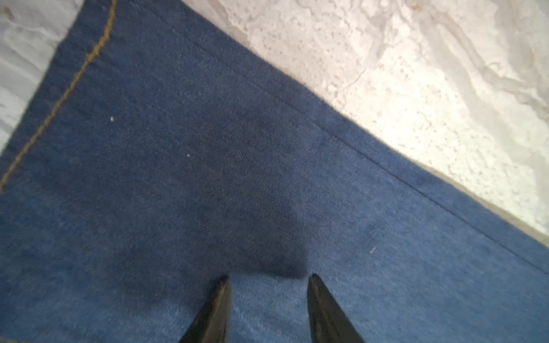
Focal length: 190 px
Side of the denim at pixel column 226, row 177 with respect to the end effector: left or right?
Left.
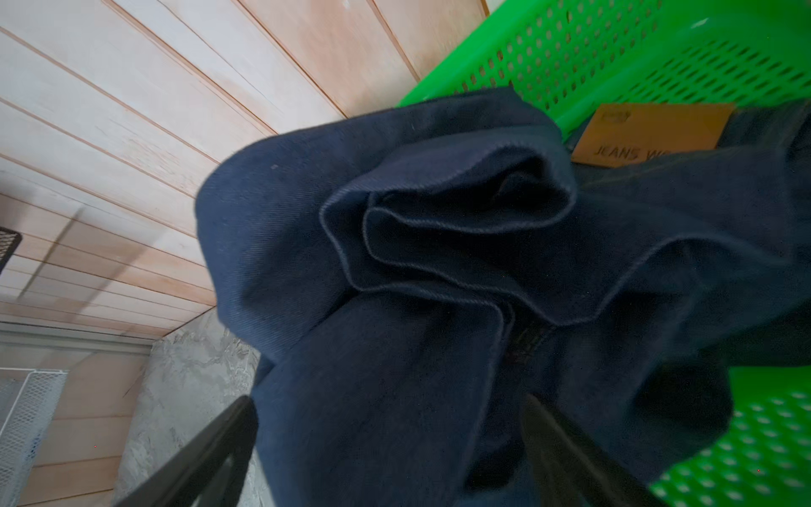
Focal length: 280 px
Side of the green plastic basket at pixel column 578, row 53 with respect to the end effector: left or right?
Right.
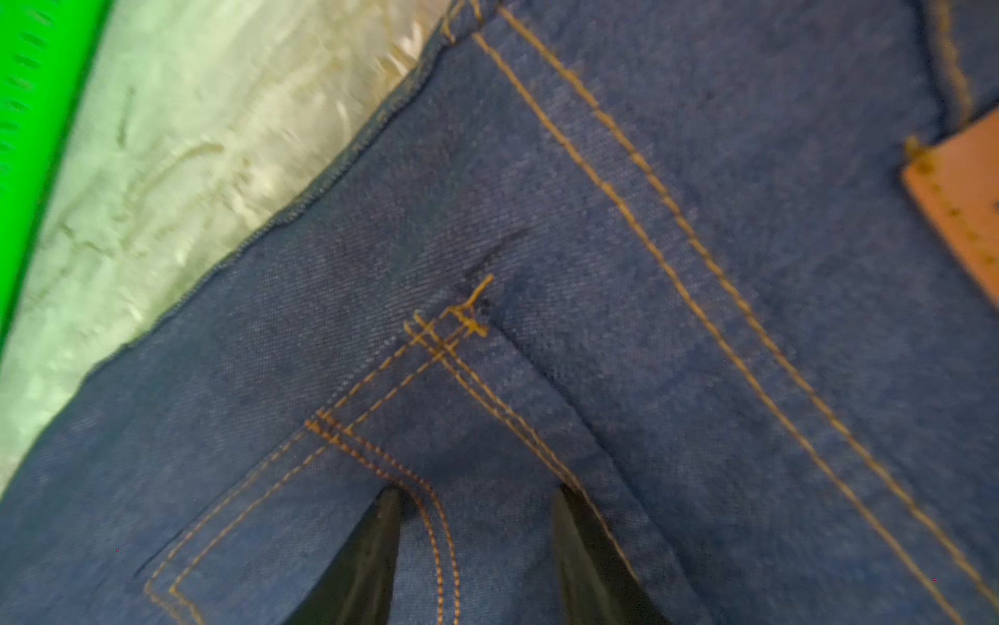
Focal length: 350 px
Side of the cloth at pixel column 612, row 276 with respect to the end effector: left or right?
Right.
